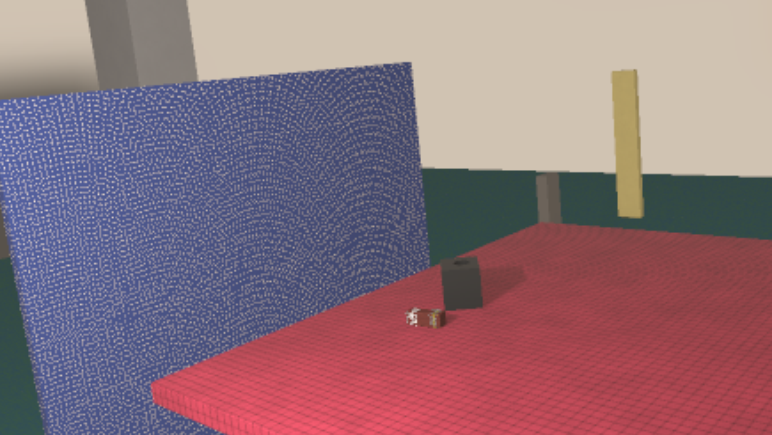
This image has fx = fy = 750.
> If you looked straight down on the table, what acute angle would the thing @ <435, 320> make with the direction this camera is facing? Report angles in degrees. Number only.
56
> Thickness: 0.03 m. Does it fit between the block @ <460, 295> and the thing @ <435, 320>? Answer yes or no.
yes
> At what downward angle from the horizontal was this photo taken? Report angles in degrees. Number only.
11
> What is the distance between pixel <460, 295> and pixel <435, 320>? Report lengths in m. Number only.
0.08
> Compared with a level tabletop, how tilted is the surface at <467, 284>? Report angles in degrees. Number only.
90
